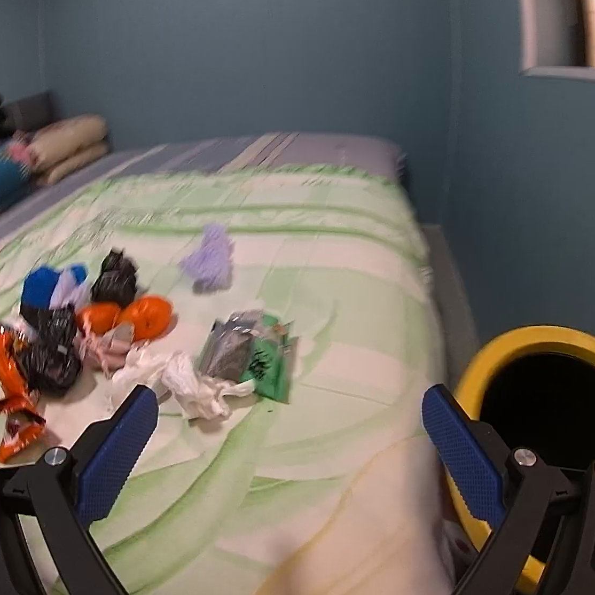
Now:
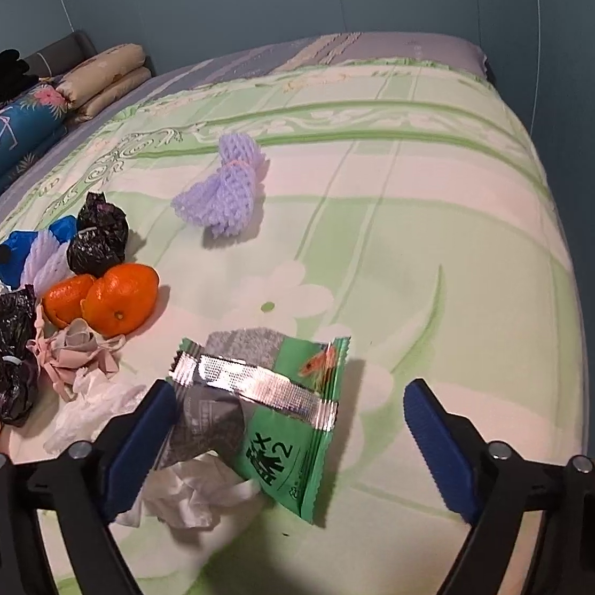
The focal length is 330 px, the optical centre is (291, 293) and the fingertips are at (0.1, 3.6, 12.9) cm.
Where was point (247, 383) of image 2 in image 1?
[251, 327]
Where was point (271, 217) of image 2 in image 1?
[239, 277]
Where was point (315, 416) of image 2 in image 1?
[281, 345]
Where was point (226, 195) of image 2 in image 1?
[212, 262]
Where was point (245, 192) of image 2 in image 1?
[223, 261]
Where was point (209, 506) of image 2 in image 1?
[227, 401]
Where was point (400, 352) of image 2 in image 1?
[316, 332]
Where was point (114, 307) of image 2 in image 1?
[147, 320]
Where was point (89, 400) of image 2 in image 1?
[141, 364]
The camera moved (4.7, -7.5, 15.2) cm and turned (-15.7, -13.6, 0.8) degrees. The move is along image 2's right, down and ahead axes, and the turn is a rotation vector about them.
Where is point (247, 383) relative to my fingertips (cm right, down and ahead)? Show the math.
Match in image 1: (251, 327)
Lens distortion: small
Corrected for the turn = (251, 327) rotated by (15.7, 13.6, -0.8) degrees = (330, 235)
Disparity in y = 235 - 383 = -148 px
Pixels from centre = 235 - 293 = -58 px
Depth = (focal length * move down - pixels from centre * move ahead) / disparity = (330 * (-7.5) - (-58) * 15.2) / (-148) = (-2475 - (-881.6)) / (-148) = -1593.4 / (-148) = 10.8 cm
Right of the camera ~ -1.5 cm
Down from the camera ~ 3.1 cm
Offset = (right, down, depth) - fingertips = (-1.5, 3.1, 10.8) - (0.1, 3.6, 12.9) = (-1.6, -0.5, -2.1) cm
Would the fingertips close on that exact spot? maybe
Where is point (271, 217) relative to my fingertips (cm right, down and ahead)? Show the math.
Match in image 1: (239, 277)
Lens distortion: small
Corrected for the turn = (239, 277) rotated by (15.7, 13.6, -0.8) degrees = (317, 183)
Disparity in x = 317 - 271 = 46 px
Pixels from centre = 317 - 291 = 26 px
Depth = (focal length * move right - pixels from centre * move ahead) / disparity = (330 * 4.7 - 26 * 15.2) / 46 = (1551 - 395.2) / 46 = 1155.8 / 46 = 25.1 cm
Right of the camera = (x - centre x) * depth / focal length = (271 - 291) * 25.1 / 330 = -1.5 cm
Down from the camera = (y - centre y) * depth / focal length = (217 - 293) * 25.1 / 330 = -5.8 cm
Offset = (right, down, depth) - fingertips = (-1.5, -5.8, 25.1) - (0.1, 3.6, 12.9) = (-1.6, -9.4, 12.2) cm
Would the fingertips close on that exact spot? no
